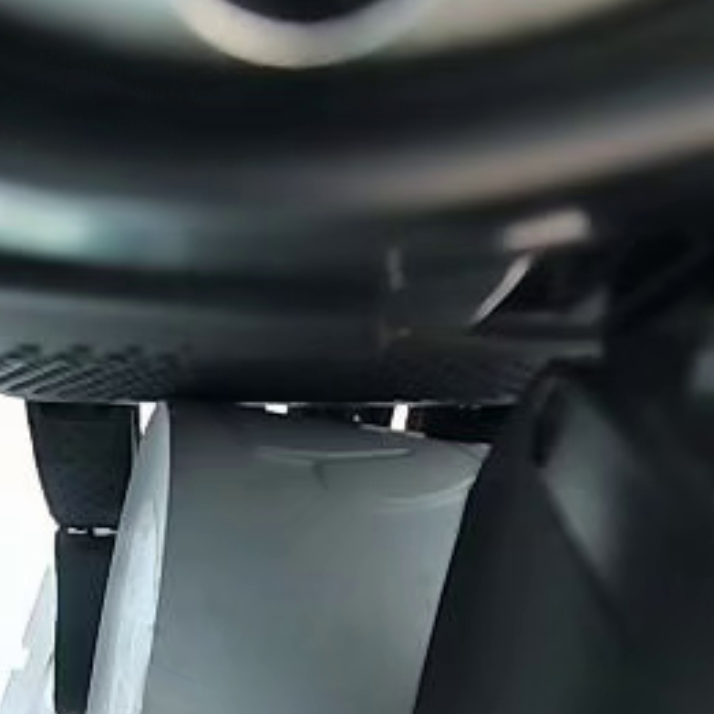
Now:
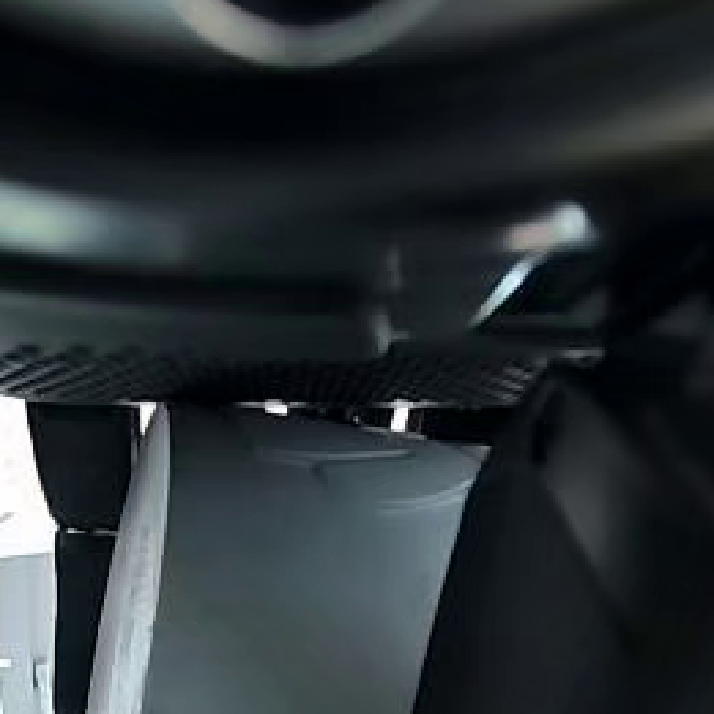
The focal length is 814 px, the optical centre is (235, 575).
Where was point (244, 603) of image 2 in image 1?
moved
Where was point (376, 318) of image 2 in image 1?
on the gripper
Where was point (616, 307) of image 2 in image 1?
on the gripper
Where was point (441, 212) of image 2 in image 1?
on the gripper
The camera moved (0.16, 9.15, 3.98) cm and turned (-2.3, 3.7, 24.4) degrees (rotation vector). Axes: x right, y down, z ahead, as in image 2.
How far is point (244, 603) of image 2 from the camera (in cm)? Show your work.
Match in image 1: it moved, so can't triangulate
Depth ≈ 7.8 cm
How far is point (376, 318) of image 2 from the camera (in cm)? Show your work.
Match in image 1: it moves with the camera, so can't triangulate
Depth ≈ 5.5 cm
